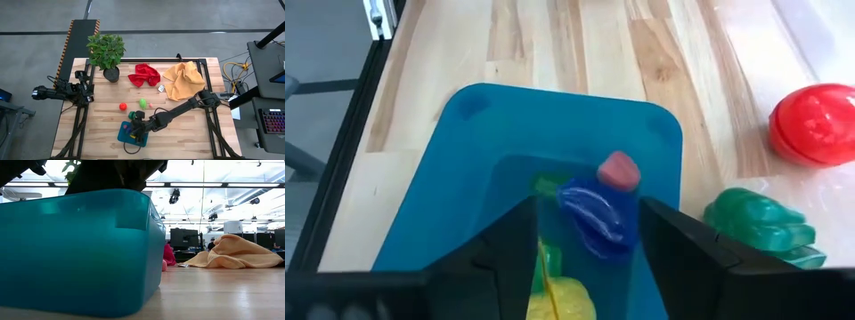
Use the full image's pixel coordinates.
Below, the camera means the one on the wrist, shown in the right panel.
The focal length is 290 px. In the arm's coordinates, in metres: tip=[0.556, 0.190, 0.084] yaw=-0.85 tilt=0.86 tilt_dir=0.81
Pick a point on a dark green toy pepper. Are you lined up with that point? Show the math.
Dark green toy pepper: pixel (755, 221)
Spot straight below the gripper: (598, 247)
Offset right in the picture ≈ 0.081 m
Offset up in the picture ≈ 0.007 m
Picture right, in the arm's axes = (cos(yaw), sin(yaw)) = (cos(-0.85), sin(-0.85)) = (0.660, -0.751)
Picture up, in the arm's axes = (-sin(yaw), cos(yaw)) = (0.751, 0.660)
Move = offset right × picture right + offset up × picture up = 0.081 × (0.660, -0.751) + 0.007 × (0.751, 0.660) = (0.059, -0.056) m
Target = tip + move = (0.556, 0.190) + (0.059, -0.056) = (0.615, 0.134) m
Distance to move = √(0.059² + (-0.056)²) = 0.081 m
Lined up (within 0.02 m)? 0.081 ≥ 0.02, so no
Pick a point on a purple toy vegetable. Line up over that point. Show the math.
Purple toy vegetable: pixel (593, 217)
Spot straight below the gripper: (598, 247)
Offset right in the picture ≈ -0.002 m
Offset up in the picture ≈ 0.015 m
Picture right, in the arm's axes = (cos(yaw), sin(yaw)) = (cos(-0.85), sin(-0.85)) = (0.660, -0.751)
Picture up, in the arm's axes = (-sin(yaw), cos(yaw)) = (0.751, 0.660)
Move = offset right × picture right + offset up × picture up = -0.002 × (0.660, -0.751) + 0.015 × (0.751, 0.660) = (0.010, 0.011) m
Target = tip + move = (0.556, 0.190) + (0.010, 0.011) = (0.566, 0.201) m
Distance to move = √(0.010² + 0.011²) = 0.015 m
Lined up before the move (within 0.02 m)? 0.015 < 0.02, so yes
